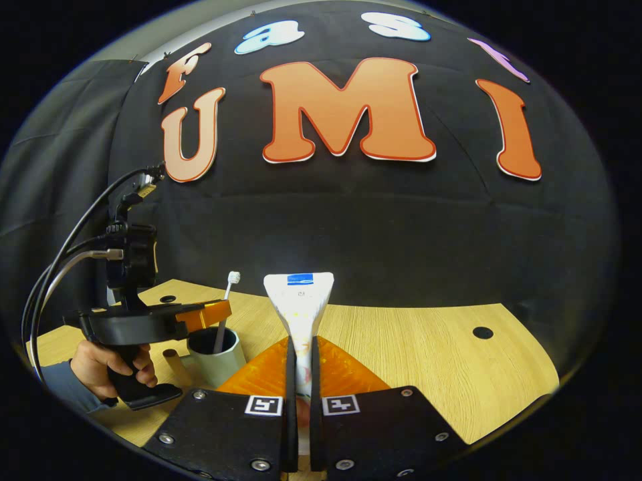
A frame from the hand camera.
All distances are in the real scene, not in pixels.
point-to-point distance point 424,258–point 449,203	14 centimetres
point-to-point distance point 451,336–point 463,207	29 centimetres
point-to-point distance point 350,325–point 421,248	24 centimetres
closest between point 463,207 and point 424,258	point 463,207
